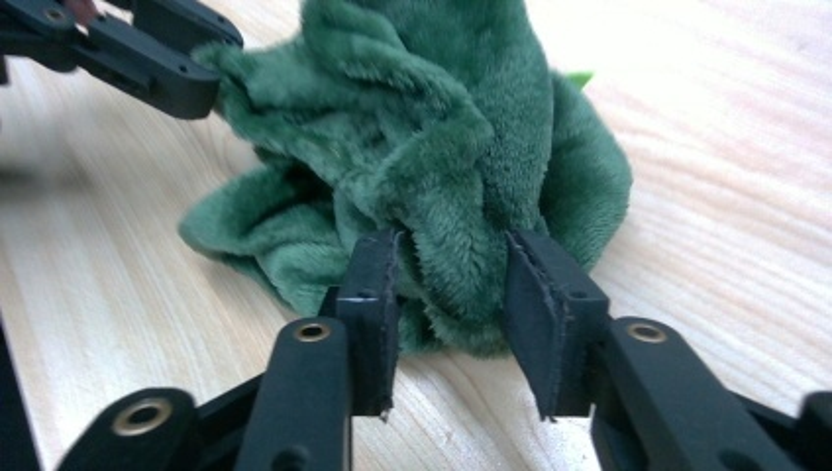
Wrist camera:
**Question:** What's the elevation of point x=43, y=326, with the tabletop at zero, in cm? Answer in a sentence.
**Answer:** It's 0.0 cm up.

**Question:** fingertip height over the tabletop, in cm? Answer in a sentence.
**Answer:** I'd estimate 4.6 cm.

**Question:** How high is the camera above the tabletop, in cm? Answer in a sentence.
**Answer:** The camera is at 14.3 cm.

